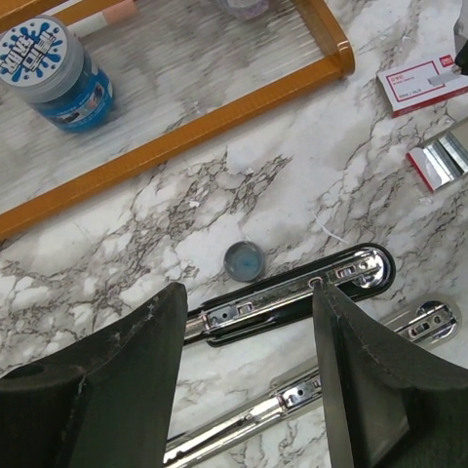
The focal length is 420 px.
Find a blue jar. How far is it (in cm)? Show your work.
Pixel: (42, 63)
Edges: (28, 102), (82, 48)
Size in pixels = √((82 − 28)² + (102 − 48)²) = 76 px
Actual size ≈ 5.8 cm
Depth = focal length × actual size / size in pixels = 420 × 5.8 / 76 = 32.1 cm
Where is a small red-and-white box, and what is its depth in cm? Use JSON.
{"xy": [412, 93], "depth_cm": 35.2}
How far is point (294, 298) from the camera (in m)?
0.313
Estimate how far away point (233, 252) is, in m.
0.333
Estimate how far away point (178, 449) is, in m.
0.308
